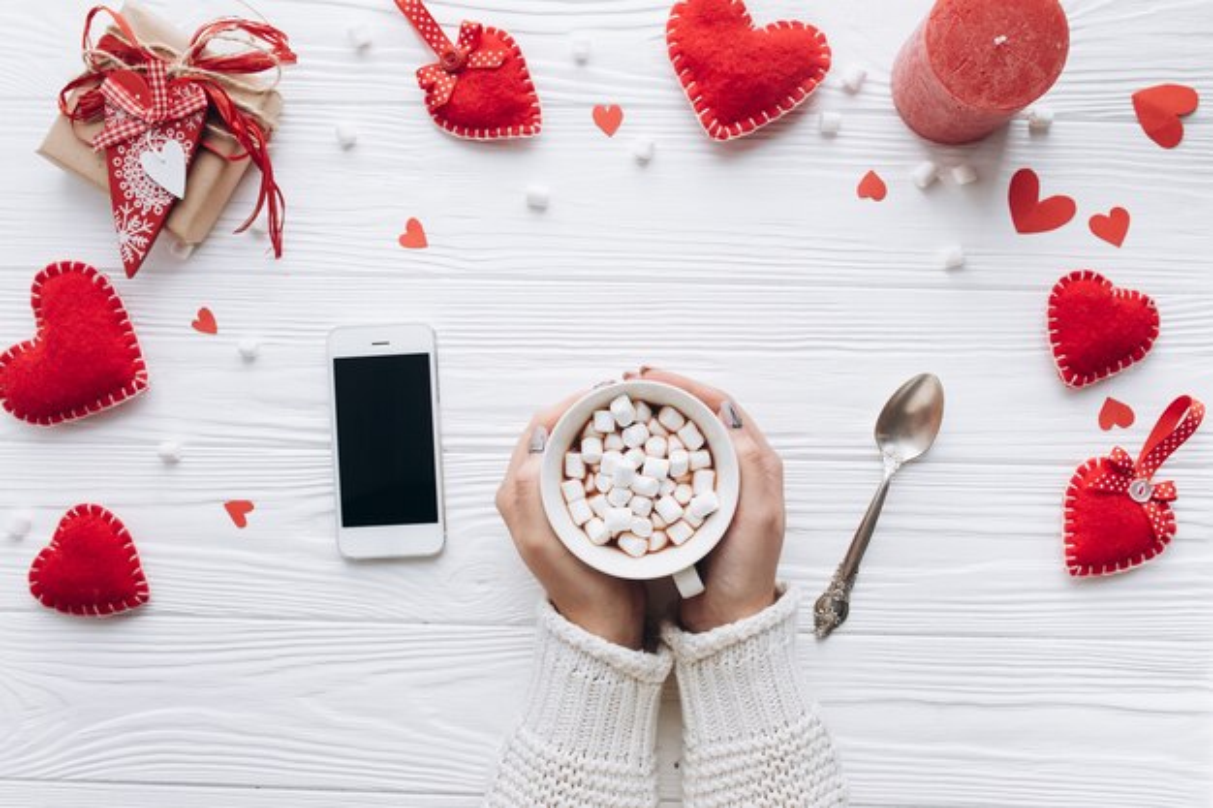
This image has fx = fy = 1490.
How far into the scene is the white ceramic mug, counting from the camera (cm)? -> Around 73.3 cm.
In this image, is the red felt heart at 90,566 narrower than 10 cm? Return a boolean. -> True
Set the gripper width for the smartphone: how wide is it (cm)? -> Around 5.6 cm across.
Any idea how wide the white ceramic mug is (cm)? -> Best guess: 9.7 cm.
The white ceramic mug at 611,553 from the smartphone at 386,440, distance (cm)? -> They're about 14.4 cm apart.
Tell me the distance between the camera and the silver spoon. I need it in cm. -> Approximately 78.9 cm.
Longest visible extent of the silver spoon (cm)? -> around 15.2 cm
